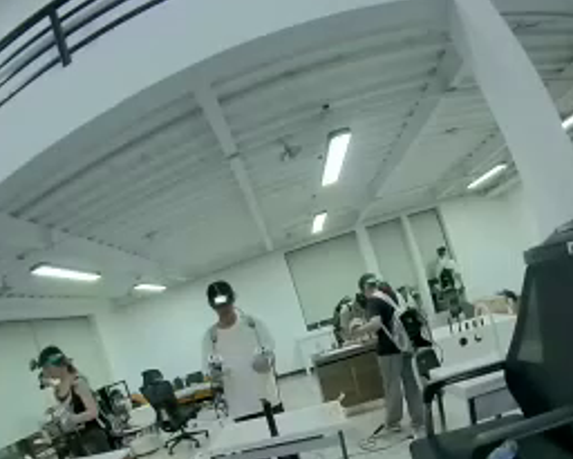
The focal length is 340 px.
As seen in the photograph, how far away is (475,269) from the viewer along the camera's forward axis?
525.7 cm

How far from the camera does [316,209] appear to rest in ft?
18.60

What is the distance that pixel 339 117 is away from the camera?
3509 mm

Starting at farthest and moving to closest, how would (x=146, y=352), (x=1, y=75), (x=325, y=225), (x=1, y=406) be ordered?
(x=325, y=225)
(x=146, y=352)
(x=1, y=406)
(x=1, y=75)

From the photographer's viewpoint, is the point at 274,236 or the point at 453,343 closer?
the point at 453,343

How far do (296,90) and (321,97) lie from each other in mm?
297

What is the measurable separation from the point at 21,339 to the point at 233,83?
437.3 centimetres

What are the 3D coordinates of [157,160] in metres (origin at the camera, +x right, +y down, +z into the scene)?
(-1.052, -0.640, 2.878)

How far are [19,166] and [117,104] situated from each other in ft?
2.31

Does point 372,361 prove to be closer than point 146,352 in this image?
Yes

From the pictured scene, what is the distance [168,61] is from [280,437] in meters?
2.01

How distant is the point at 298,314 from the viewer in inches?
211.36

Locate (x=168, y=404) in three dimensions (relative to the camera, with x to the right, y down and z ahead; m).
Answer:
(-1.364, 2.045, 3.479)

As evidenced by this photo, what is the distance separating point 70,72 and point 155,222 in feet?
7.85

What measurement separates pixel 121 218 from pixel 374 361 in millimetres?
3233

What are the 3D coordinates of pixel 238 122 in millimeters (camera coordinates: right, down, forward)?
(-366, -899, 2944)

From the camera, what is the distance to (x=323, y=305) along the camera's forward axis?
5391 mm

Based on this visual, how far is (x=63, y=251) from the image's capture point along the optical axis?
3.42 metres

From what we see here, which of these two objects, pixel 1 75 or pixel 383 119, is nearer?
pixel 1 75

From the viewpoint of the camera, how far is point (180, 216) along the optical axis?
4.16m

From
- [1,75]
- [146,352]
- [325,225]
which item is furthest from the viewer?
[325,225]

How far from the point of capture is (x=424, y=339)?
9.283 feet

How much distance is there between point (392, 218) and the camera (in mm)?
5715
